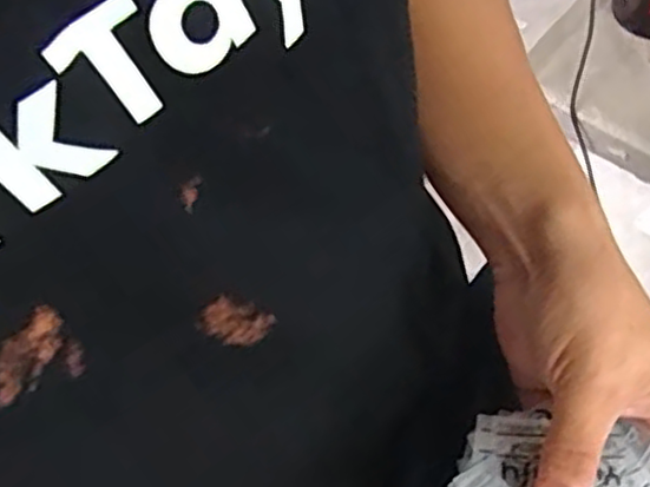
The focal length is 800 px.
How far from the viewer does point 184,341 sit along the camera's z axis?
251mm

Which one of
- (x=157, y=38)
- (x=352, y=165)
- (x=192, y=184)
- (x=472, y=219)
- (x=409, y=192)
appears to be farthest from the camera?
(x=472, y=219)

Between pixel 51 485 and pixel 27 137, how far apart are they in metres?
0.102

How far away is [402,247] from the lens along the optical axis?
0.325 metres

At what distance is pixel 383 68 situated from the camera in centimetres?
28.3

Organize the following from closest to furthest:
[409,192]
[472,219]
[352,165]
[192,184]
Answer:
[192,184] < [352,165] < [409,192] < [472,219]

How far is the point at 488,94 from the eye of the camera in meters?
0.351

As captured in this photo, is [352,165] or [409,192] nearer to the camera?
[352,165]

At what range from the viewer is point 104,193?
0.215m

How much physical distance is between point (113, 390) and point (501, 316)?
0.563ft

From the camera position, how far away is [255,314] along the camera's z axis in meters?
0.263

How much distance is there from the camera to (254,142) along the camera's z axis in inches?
9.52

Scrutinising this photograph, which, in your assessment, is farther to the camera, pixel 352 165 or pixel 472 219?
pixel 472 219

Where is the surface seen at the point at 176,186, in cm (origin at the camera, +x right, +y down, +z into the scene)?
(-3.8, -1.5, 23.0)

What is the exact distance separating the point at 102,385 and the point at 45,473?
0.027m

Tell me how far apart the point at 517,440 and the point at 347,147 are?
142mm

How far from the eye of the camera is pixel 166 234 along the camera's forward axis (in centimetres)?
23.3

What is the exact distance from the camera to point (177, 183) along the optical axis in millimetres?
230

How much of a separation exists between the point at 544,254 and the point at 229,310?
137mm

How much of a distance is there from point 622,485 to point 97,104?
0.232 meters

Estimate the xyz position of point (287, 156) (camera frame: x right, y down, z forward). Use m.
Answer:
(-0.010, -0.027, 0.255)

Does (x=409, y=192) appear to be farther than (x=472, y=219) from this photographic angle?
No

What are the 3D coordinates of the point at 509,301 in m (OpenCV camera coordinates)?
(0.081, 0.025, 0.343)
